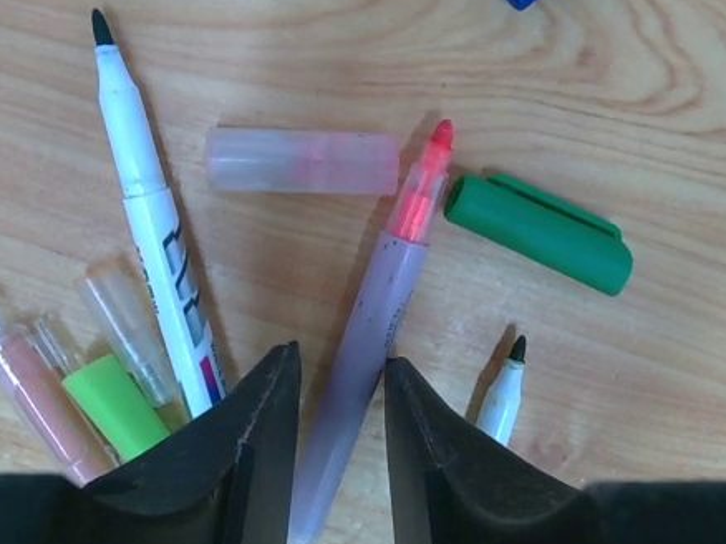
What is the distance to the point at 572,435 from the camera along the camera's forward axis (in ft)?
0.53

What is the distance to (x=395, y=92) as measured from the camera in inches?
5.39

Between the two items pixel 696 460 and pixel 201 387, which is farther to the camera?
pixel 696 460

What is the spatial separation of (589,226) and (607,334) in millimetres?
30

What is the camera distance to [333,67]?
0.14m

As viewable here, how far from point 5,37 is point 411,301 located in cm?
10.1

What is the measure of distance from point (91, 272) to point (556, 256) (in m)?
0.10

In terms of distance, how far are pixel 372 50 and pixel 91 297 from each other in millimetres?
81

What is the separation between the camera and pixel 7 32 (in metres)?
0.13

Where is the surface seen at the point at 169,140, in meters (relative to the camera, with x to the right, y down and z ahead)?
(-0.041, -0.028, 0.135)

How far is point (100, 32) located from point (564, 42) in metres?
0.09

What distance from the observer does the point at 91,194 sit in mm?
137

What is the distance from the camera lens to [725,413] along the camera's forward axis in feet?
0.54

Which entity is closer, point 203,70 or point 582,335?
point 203,70

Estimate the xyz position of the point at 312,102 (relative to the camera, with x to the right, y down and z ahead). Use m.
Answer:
(-0.011, -0.036, 0.136)

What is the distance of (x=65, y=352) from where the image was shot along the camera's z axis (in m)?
0.14

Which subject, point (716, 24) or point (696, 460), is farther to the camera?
point (696, 460)

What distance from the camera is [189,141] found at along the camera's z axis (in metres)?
0.14

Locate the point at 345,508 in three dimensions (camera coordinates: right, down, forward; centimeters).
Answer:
(-0.4, 6.0, 16.2)

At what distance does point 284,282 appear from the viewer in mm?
146
